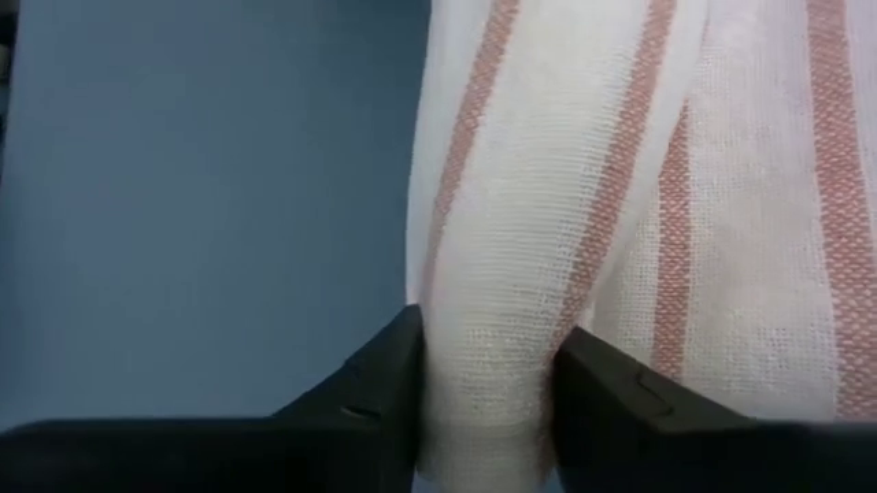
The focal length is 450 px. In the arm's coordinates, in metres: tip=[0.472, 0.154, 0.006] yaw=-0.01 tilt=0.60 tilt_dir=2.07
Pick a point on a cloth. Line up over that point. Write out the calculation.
Cloth: at (487, 336)
Where the gripper would land: (483, 323)
Offset right in the image ≈ 0.007 m
Offset up in the image ≈ -0.002 m
Image right, in the arm's axes = (cos(yaw), sin(yaw)) = (cos(-0.01), sin(-0.01)) = (1.000, -0.010)
Image up, in the arm's axes = (-sin(yaw), cos(yaw)) = (0.010, 1.000)
Move = offset right × image right + offset up × image up = 0.007 × (1.000, -0.010) + (-0.002) × (0.010, 1.000) = (0.007, -0.002) m
Target = tip + move = (0.472, 0.154) + (0.007, -0.002) = (0.479, 0.152) m
Distance to move = √(0.007² + (-0.002)²) = 0.007 m
Lined up already (within 0.02 m)? 0.007 < 0.02, so yes
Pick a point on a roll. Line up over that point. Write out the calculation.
Roll: at (768, 206)
Where the gripper would land: (483, 323)
Offset right in the image ≈ 0.068 m
Offset up in the image ≈ 0.029 m
Image right, in the arm's axes = (cos(yaw), sin(yaw)) = (cos(-0.01), sin(-0.01)) = (1.000, -0.010)
Image up, in the arm's axes = (-sin(yaw), cos(yaw)) = (0.010, 1.000)
Move = offset right × image right + offset up × image up = 0.068 × (1.000, -0.010) + 0.029 × (0.010, 1.000) = (0.068, 0.028) m
Target = tip + move = (0.472, 0.154) + (0.068, 0.028) = (0.540, 0.182) m
Distance to move = √(0.068² + 0.028²) = 0.074 m
Lined up already (within 0.02 m)? 0.074 ≥ 0.02, so no
